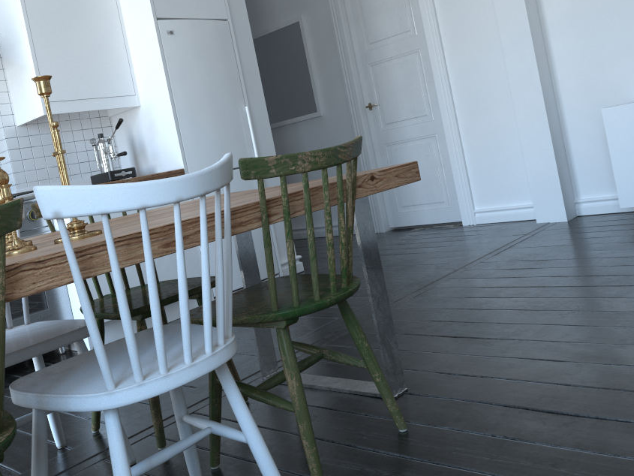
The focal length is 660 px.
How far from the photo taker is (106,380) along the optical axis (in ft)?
4.16

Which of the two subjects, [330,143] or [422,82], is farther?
[330,143]

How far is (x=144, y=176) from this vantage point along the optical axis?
3.80 meters

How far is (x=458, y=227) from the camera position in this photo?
5.32 meters

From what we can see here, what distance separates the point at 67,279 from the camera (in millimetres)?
1227

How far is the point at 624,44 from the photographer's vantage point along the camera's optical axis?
4.27 m

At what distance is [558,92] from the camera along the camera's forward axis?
4.63 meters

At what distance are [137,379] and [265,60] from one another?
5.55 meters

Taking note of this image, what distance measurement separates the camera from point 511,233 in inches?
182

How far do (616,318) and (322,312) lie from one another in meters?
1.45

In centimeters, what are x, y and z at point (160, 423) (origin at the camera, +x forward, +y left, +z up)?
(212, 49, -57)

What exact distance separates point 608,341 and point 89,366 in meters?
1.66

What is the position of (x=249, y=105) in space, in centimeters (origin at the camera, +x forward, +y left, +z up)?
(452, 47, 92)

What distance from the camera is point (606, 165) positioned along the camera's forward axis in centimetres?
455

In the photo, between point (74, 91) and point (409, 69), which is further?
point (409, 69)

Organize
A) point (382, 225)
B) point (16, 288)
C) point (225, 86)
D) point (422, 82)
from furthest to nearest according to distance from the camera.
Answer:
point (382, 225) > point (422, 82) > point (225, 86) > point (16, 288)

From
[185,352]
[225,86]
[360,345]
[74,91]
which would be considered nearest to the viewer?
[185,352]

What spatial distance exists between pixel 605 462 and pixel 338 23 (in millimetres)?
4863

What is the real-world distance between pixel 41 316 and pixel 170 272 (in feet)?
2.42

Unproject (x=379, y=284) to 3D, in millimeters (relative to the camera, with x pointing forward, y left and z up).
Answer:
(2129, -198, -144)

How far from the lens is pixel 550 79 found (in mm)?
4623

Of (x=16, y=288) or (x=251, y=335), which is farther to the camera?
(x=251, y=335)

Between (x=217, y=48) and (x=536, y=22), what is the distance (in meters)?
2.24
